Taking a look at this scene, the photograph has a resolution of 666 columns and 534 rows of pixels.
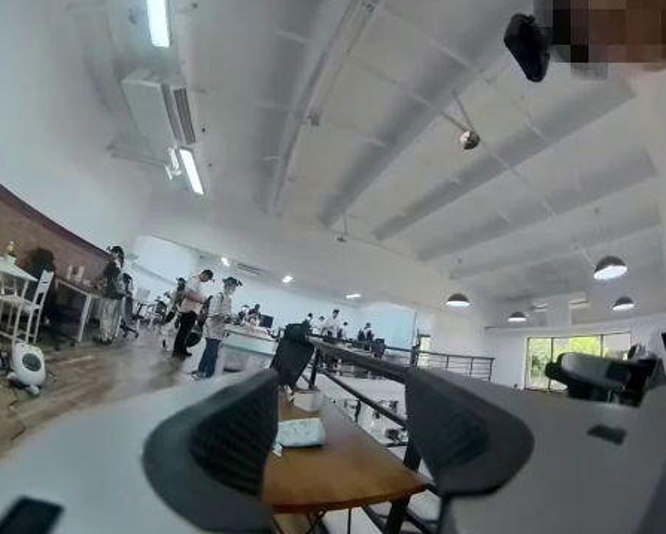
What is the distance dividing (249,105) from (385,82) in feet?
5.521

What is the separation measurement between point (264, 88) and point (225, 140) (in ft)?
4.013

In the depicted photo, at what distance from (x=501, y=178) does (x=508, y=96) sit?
1436 millimetres

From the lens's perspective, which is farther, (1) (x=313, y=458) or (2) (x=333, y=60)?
(2) (x=333, y=60)

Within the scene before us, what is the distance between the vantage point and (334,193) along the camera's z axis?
417.4 cm

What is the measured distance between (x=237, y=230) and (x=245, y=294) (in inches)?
74.91

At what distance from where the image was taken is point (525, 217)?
3.343 meters

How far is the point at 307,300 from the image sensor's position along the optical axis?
20.353 feet

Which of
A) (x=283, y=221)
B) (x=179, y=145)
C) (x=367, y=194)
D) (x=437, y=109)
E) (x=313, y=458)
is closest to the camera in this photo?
(x=313, y=458)

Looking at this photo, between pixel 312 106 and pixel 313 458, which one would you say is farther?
pixel 312 106

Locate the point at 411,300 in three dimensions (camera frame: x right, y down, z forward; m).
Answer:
(2.083, 0.899, 5.670)

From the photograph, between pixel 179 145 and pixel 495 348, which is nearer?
pixel 179 145

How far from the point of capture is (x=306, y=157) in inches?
130.52

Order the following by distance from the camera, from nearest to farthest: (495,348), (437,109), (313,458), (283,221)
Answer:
(313,458) → (437,109) → (283,221) → (495,348)

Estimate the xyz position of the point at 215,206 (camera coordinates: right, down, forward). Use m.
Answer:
(-2.609, -1.317, 4.549)

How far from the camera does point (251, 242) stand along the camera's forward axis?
4.723m

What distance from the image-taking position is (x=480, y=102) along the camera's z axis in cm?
193.4

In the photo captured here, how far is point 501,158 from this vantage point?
6.197 feet

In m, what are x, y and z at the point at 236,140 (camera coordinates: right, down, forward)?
(-1.500, -1.915, 3.005)

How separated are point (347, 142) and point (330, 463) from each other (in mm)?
3372

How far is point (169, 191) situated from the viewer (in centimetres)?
421.4

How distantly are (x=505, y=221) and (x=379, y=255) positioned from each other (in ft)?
9.863

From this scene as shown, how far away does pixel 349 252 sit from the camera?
5.365 meters
